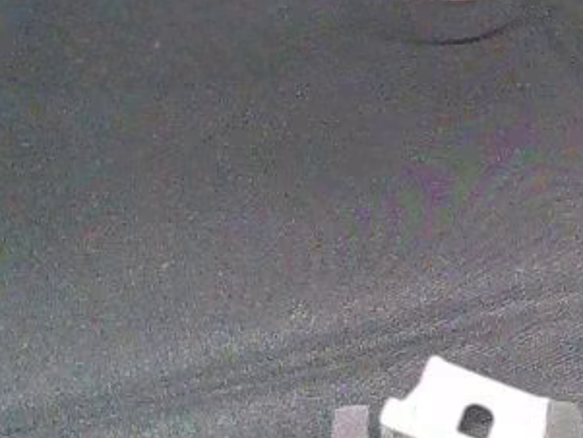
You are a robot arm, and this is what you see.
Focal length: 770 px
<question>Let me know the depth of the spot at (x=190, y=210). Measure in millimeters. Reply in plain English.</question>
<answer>The depth is 262 mm.</answer>
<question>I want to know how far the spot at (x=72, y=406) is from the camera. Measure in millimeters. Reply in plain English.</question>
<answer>Roughly 219 mm.</answer>
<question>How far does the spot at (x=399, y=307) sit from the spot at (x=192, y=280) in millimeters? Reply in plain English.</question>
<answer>Estimated: 64 mm.</answer>
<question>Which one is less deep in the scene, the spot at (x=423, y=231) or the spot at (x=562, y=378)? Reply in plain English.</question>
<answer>The spot at (x=562, y=378) is in front.</answer>
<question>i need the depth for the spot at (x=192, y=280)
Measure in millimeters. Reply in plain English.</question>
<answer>About 243 mm.</answer>
